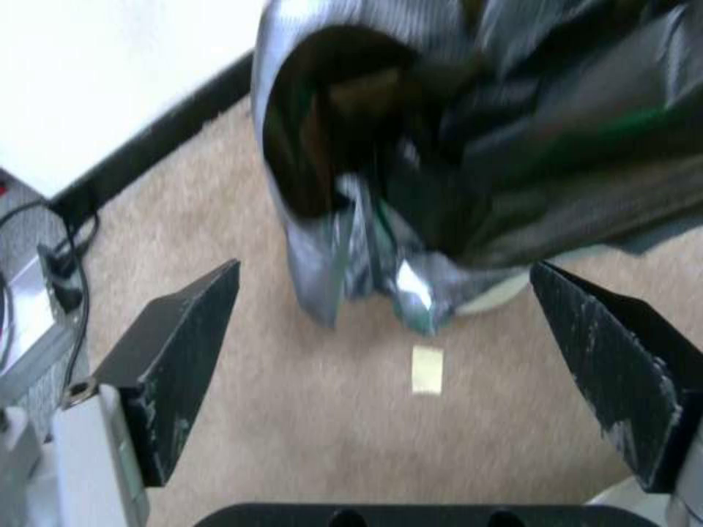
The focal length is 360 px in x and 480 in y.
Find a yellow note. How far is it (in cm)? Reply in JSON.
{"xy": [428, 369], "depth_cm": 42.7}
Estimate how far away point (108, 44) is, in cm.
50.2
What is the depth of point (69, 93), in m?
0.520
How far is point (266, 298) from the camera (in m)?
0.508
